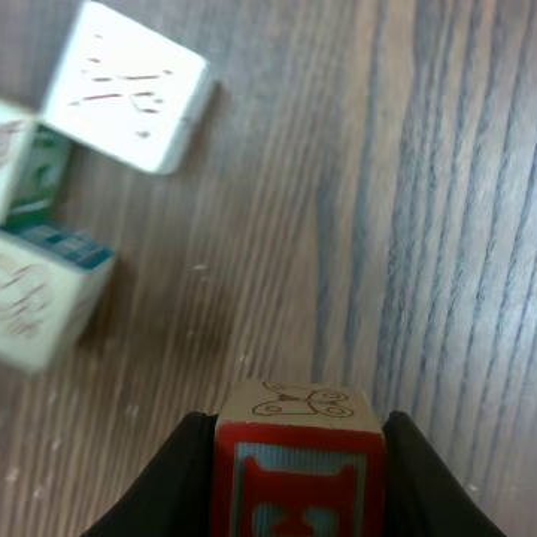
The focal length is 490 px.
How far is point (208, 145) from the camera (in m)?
0.15
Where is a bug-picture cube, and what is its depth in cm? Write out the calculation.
Location: (300, 440)
Endpoints: (214, 459), (384, 459)
Apparent span = 384 - 214 = 170 px
True span ≈ 2.8 cm
Distance = focal length * true span / apparent span = 490 * 2.8 / 170 = 8.1 cm
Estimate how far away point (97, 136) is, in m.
0.12
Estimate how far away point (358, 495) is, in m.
0.08
